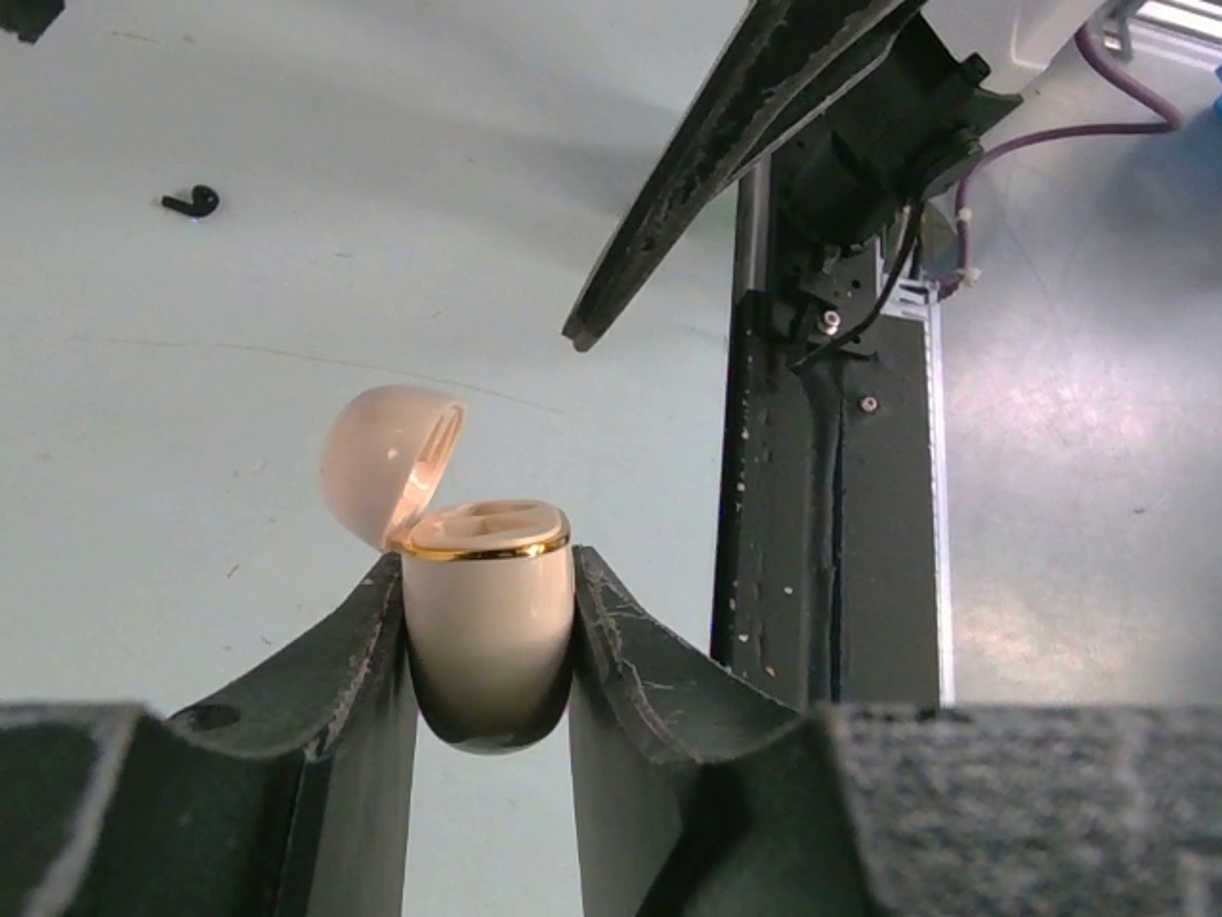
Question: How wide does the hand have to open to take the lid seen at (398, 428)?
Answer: 17mm

